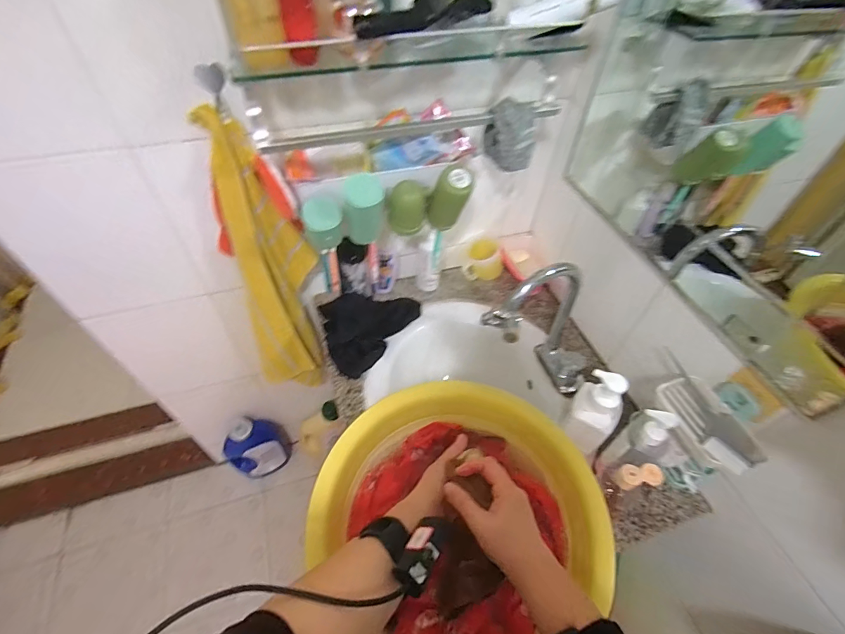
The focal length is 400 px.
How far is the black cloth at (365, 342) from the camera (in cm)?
86.5
